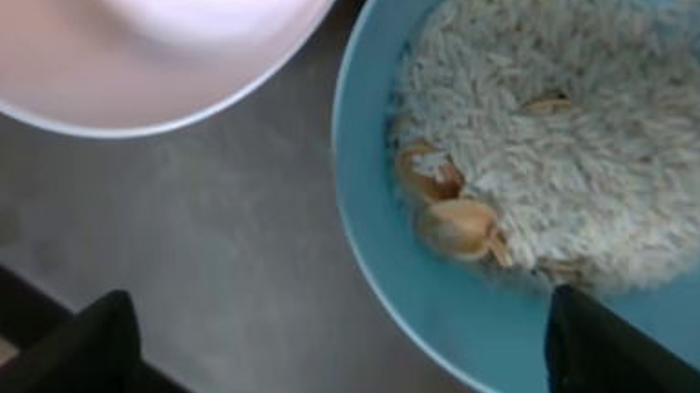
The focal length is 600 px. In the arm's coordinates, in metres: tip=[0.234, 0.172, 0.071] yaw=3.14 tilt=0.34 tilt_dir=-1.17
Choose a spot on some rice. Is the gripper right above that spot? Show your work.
Rice: at (578, 86)
Spot straight below the gripper: (365, 228)
Error right in the image ≈ 0.056 m
Error up in the image ≈ 0.037 m
Image right, in the arm's axes = (cos(yaw), sin(yaw)) = (cos(3.14), sin(3.14)) = (-1.000, 0.002)
Image up, in the arm's axes = (-sin(yaw), cos(yaw)) = (-0.002, -1.000)
Move = error right * image right + error up * image up = 0.056 * (-1.000, 0.002) + 0.037 * (-0.002, -1.000) = (-0.056, -0.037) m
Target = tip + move = (0.234, 0.172) + (-0.056, -0.037) = (0.178, 0.135) m
Distance to move = sqrt((-0.056)^2 + (-0.037)^2) = 0.067 m
Lined up (within 0.02 m)? 0.067 >= 0.02, so no
